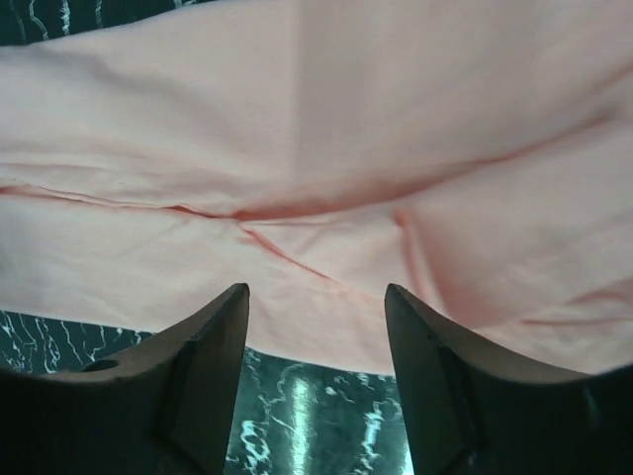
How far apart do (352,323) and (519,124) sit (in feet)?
0.484

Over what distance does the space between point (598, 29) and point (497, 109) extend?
0.047 meters

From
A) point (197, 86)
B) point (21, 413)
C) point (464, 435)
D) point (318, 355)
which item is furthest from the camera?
point (318, 355)

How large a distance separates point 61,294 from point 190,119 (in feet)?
0.697

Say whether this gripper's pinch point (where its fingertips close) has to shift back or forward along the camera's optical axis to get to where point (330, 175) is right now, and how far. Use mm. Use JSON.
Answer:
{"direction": "forward", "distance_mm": 70}

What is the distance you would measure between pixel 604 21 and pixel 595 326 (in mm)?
145

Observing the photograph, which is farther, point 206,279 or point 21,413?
point 206,279

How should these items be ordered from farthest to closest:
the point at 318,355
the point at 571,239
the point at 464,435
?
the point at 318,355 → the point at 571,239 → the point at 464,435

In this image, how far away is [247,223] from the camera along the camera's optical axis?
24.6 cm

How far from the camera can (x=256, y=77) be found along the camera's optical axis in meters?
0.214

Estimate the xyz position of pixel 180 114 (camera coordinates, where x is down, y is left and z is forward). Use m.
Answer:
(-0.078, 0.086, 0.236)

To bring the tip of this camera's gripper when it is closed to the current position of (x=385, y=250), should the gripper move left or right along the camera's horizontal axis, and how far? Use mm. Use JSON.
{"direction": "right", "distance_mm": 39}

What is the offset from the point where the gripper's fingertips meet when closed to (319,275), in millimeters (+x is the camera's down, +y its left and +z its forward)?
(2, -1, 95)

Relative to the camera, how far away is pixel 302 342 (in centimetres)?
26.9

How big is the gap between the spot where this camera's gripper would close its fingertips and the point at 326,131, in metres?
0.102

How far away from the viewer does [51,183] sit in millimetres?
292

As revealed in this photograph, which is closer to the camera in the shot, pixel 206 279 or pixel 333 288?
pixel 333 288

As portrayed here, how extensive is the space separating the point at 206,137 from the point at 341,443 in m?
0.243

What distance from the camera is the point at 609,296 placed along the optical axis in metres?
0.194

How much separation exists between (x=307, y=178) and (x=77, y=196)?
185mm

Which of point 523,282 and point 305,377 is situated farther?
point 305,377

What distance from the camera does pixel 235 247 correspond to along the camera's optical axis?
0.847ft

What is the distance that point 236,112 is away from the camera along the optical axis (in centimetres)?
22.4

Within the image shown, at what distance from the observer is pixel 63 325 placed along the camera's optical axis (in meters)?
0.350

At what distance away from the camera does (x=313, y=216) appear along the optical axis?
230mm

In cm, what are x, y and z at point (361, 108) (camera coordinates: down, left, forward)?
(-7.0, -2.1, 20.2)

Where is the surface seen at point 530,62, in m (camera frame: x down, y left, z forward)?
(-0.080, -0.095, 0.172)
